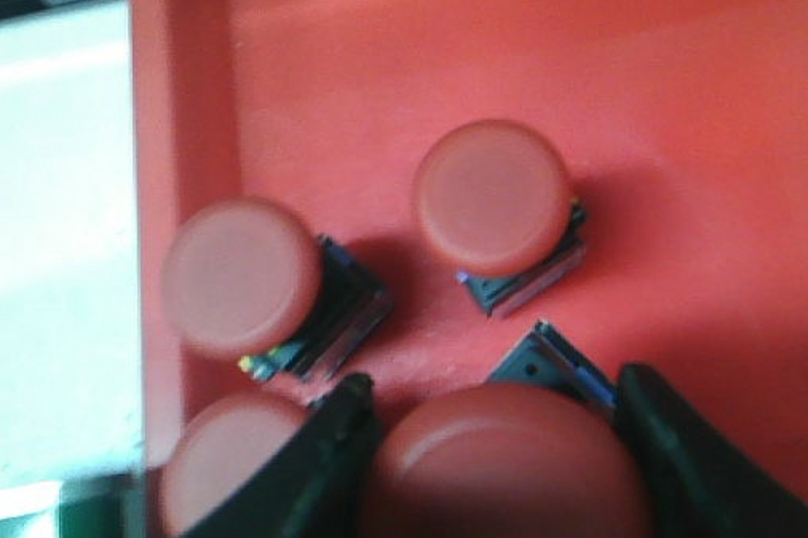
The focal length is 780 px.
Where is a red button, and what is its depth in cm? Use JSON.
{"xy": [491, 182], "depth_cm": 18.5}
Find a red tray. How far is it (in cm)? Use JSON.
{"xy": [754, 51], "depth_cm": 26.8}
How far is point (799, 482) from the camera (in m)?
0.23
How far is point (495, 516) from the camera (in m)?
0.09
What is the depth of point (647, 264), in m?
0.25
